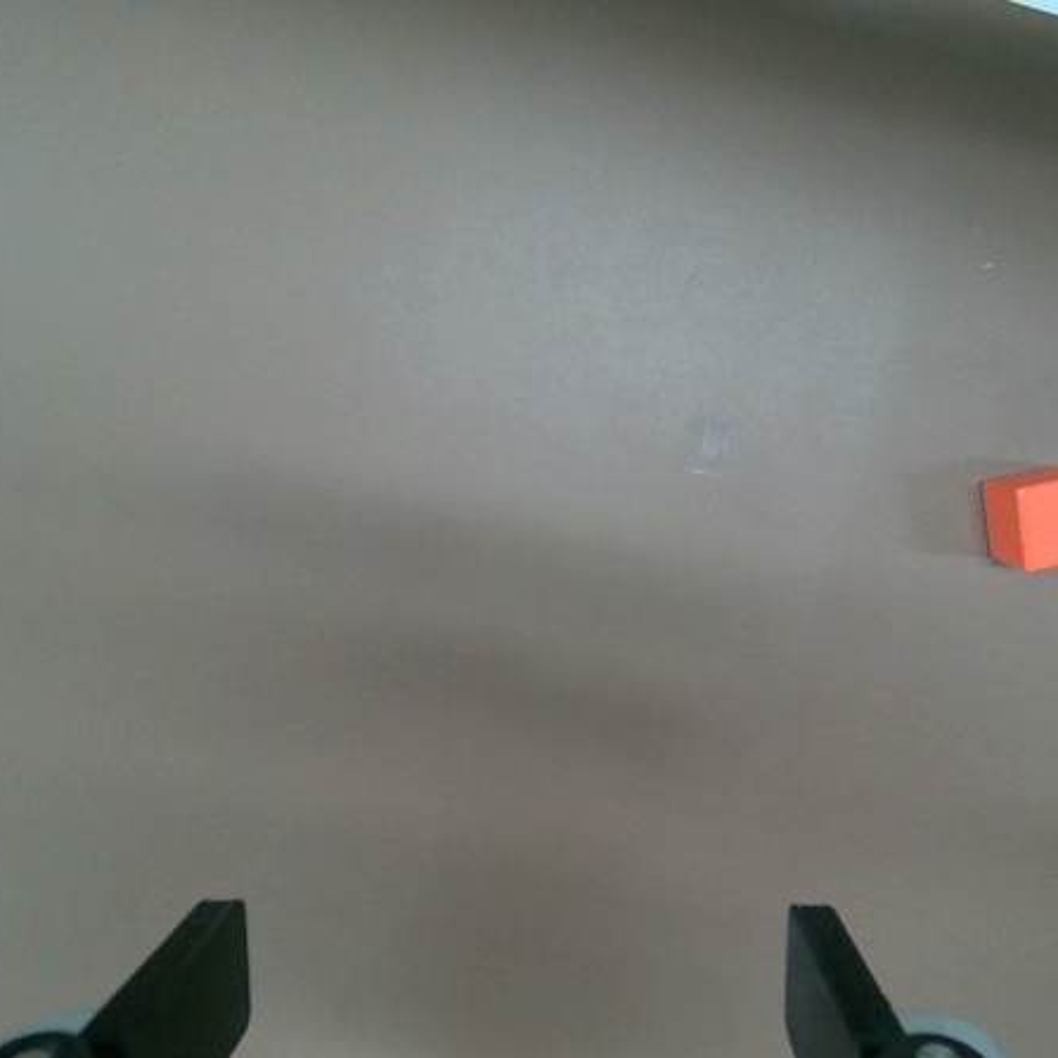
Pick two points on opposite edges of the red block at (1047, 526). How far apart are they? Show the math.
True size ≈ 5.6 cm
Endpoints: (1040, 470), (1052, 566)
Apparent size = √((1052 − 1040)² + (566 − 470)²) = 97 px
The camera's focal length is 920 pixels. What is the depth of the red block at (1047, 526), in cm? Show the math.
Distance = focal length × true size / apparent size = 920 × 5.6 / 97 = 53.1 cm
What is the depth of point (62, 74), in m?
0.514
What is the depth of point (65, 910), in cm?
61.3
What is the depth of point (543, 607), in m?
0.570
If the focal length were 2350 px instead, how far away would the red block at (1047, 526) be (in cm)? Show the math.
Distance = focal length × true size / apparent size = 2350 × 5.6 / 97 = 135.7 cm
